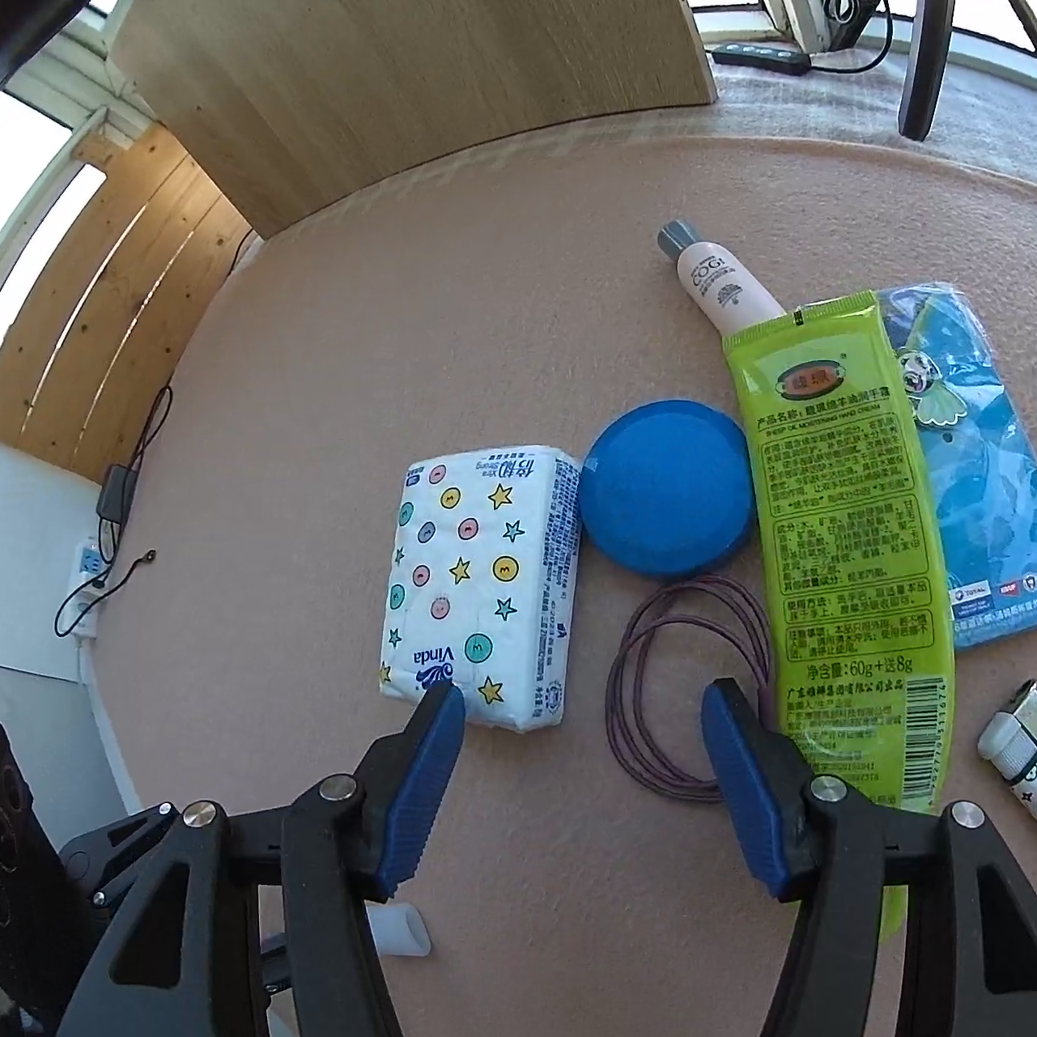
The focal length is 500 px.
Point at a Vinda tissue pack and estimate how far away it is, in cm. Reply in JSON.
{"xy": [481, 584], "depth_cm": 12.5}
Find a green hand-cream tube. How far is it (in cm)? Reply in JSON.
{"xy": [845, 527], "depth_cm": 9.8}
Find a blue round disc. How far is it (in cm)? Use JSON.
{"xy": [667, 485], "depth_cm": 12.7}
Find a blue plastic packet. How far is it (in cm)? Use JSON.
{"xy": [992, 485], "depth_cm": 9.6}
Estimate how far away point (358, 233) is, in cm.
29.4
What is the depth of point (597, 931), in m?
0.12
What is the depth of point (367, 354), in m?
0.23
